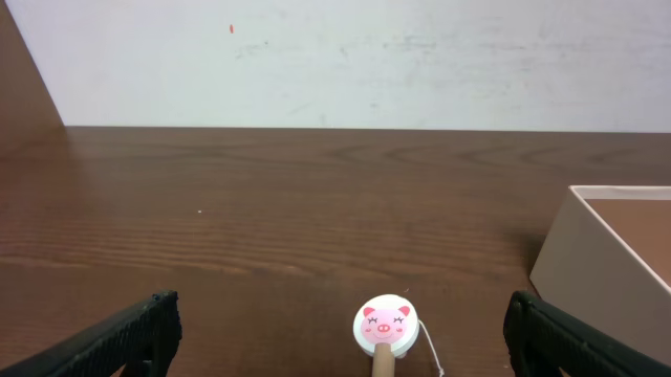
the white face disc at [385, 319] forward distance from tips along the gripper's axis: 116 mm
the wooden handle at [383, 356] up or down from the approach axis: down
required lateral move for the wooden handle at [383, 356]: right
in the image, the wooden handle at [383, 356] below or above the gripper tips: below
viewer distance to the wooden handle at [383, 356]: 231 mm
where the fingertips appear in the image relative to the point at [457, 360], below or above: above
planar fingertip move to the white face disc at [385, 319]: 36 mm to the right; 129 mm down
